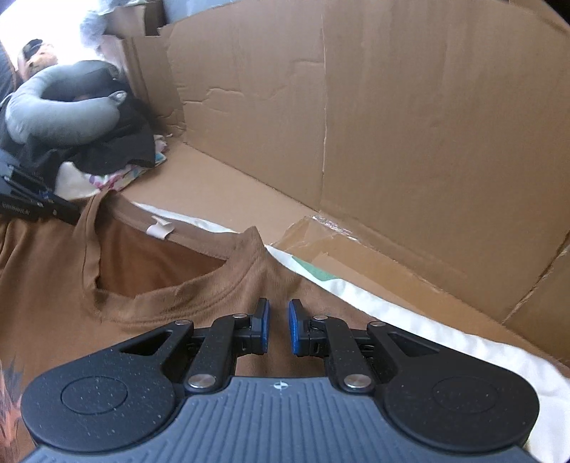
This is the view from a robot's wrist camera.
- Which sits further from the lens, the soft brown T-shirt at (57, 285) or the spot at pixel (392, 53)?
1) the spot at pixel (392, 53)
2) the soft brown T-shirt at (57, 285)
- 2
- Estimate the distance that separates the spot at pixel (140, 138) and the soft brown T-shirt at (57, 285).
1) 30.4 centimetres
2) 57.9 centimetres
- 1
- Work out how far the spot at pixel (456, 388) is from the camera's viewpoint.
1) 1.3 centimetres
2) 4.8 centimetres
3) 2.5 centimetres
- 2
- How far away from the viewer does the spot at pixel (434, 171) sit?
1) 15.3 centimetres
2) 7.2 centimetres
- 1
